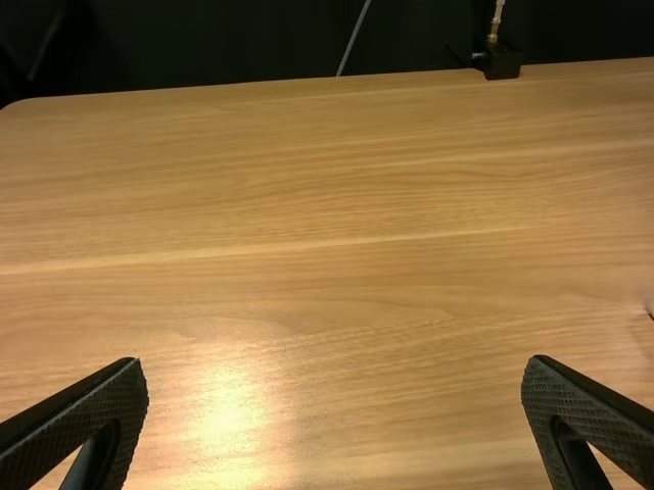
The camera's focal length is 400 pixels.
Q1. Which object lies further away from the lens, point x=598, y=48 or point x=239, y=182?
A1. It's point x=598, y=48.

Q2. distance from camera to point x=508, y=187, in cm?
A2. Roughly 36.1cm from the viewpoint.

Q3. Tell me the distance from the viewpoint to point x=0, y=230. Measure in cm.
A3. It's about 34.1cm away.

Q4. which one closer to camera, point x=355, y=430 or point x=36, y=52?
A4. Point x=355, y=430.

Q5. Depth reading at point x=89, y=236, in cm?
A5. Maybe 33.1cm.

